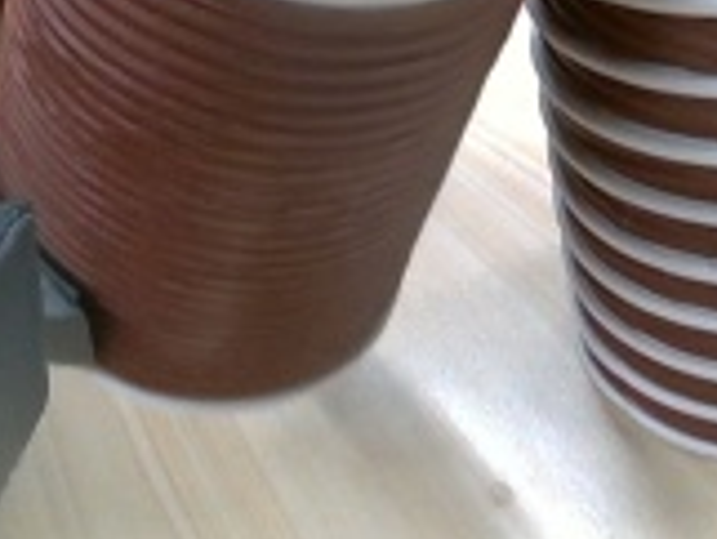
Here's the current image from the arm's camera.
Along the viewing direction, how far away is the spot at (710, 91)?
0.150 meters.
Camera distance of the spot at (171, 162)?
0.122 meters.
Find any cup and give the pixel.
(278, 37)
